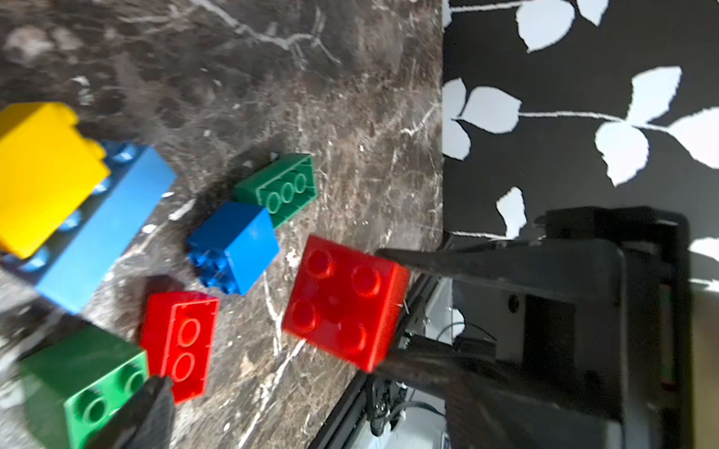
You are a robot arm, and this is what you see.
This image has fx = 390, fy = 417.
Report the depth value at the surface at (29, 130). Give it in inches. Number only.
4.3

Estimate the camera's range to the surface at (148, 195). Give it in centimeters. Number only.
15.4

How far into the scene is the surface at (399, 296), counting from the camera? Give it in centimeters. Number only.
14.3

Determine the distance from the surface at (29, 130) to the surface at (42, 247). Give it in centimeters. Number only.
3.8

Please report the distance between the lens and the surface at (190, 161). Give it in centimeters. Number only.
20.8

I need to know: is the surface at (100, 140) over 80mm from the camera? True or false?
True.

